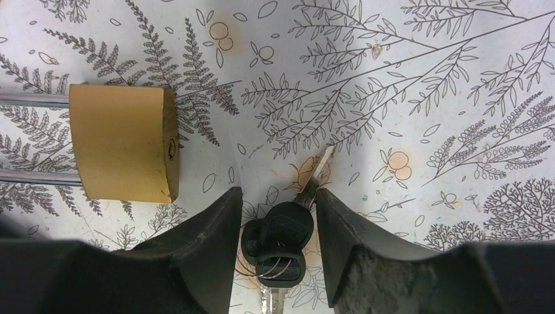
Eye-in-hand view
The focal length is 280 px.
(1) Which side would I find the brass padlock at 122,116 on relative to my fingers, left or right? Answer in a sentence.
Solution: To reach the brass padlock, the hand has to go left.
(2) how much further does the gripper need to advance to be level with the brass padlock
(Unit: millimetres) Answer in a sentence.
Solution: The approach depth from the fingertips to the brass padlock is about 15 millimetres.
(3) Current distance from fingertips to the silver blade at 303,199, in millimetres? Answer in a sentence.
Solution: The gap from the gripper tips to the silver blade at 303,199 is around 14 millimetres.
